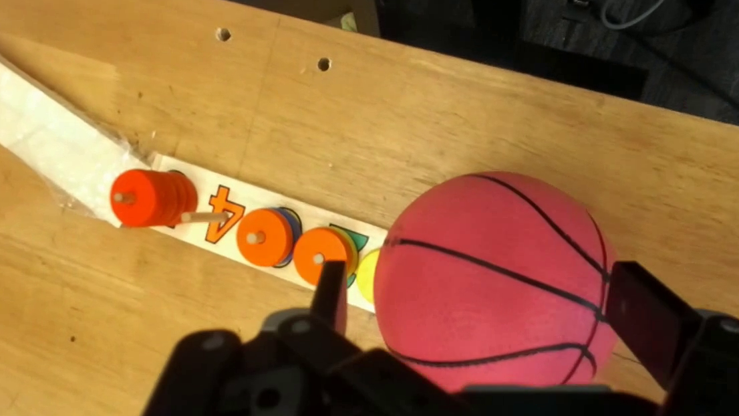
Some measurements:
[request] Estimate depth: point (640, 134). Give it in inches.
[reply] The depth is 10.9 inches.
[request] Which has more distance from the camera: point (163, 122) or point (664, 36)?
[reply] Looks like point (664, 36).
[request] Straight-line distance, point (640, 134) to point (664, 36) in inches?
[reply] Around 38.0 inches.
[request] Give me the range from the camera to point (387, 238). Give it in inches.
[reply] Roughly 9.4 inches from the viewpoint.
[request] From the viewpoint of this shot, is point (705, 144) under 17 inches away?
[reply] yes
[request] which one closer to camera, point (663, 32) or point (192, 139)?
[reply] The closer one is point (192, 139).
